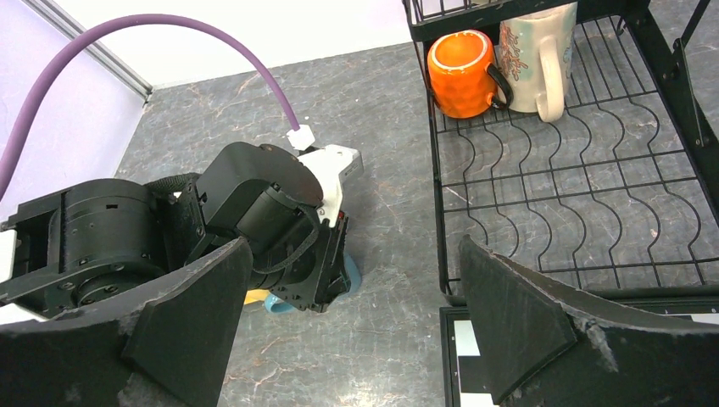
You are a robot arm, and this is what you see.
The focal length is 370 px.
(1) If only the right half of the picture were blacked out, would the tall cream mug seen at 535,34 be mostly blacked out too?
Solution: Yes
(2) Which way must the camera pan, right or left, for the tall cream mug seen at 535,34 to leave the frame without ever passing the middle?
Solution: Left
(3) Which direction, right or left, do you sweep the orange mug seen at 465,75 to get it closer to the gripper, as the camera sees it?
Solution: Left
